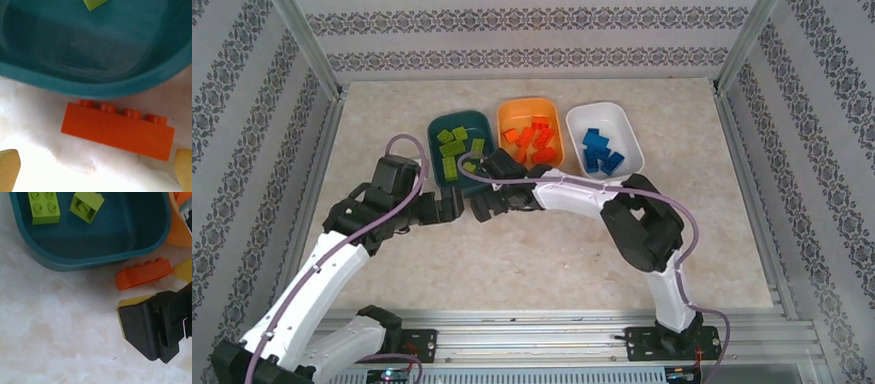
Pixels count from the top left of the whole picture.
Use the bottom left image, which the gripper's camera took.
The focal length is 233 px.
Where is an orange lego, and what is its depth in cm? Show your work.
Pixel: (144, 274)
Endpoints: (115, 281), (171, 265)
Apparent span = sqrt((171 - 115)^2 + (281 - 265)^2) = 58 px
Actual span ≈ 7.1 cm
Depth = focal length * actual span / apparent span = 233 * 7.1 / 58 = 28.5 cm
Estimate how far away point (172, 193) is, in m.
0.260
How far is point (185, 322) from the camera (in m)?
0.187
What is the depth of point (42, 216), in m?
0.259
